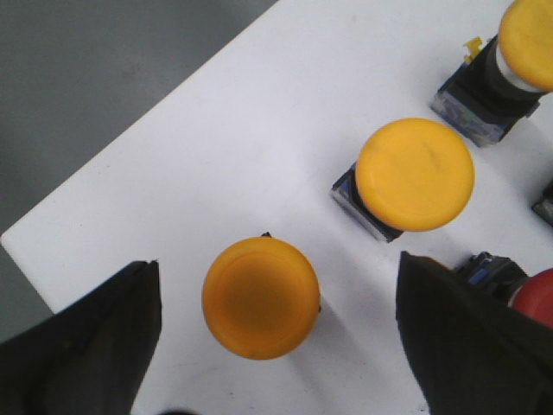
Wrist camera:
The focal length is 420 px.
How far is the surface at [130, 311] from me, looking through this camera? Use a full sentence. The image puts the surface at [130, 311] at a depth of 93 millimetres.
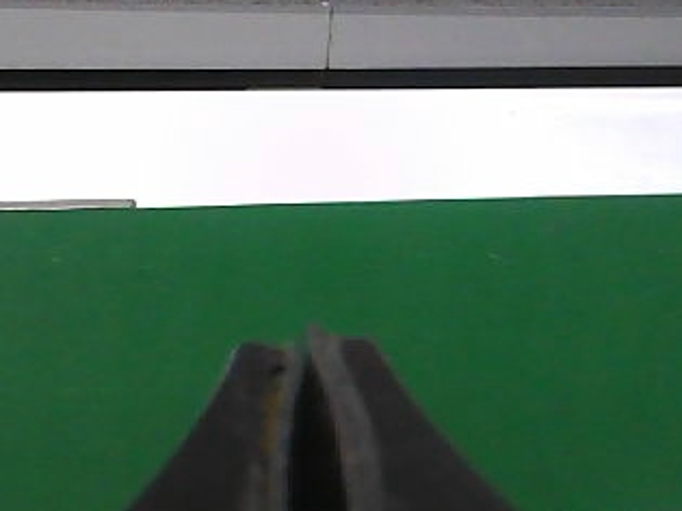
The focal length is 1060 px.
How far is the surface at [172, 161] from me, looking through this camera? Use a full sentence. The image puts the surface at [172, 161] at a depth of 551 millimetres.
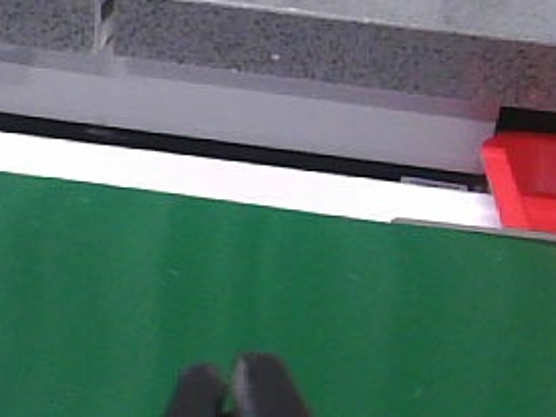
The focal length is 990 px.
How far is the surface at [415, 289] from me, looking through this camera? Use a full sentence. The image puts the surface at [415, 289] at a depth of 347 millimetres.
